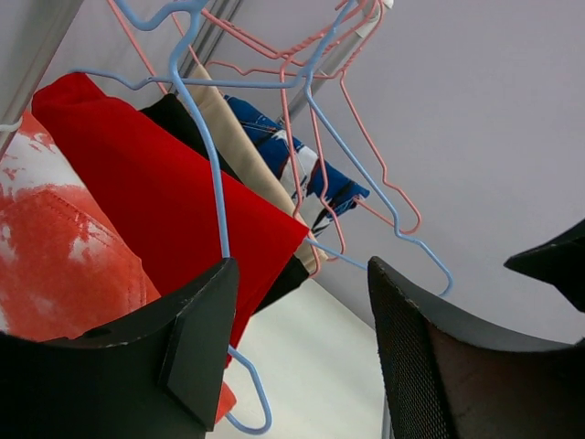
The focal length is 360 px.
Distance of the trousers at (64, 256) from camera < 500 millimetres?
Yep.
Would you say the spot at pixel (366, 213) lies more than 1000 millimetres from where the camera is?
Nope.
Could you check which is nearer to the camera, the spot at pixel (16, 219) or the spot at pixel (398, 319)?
The spot at pixel (398, 319).
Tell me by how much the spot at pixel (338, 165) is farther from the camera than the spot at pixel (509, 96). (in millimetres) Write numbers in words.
One hundred thirty-two millimetres.
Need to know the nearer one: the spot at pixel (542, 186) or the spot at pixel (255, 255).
The spot at pixel (255, 255).
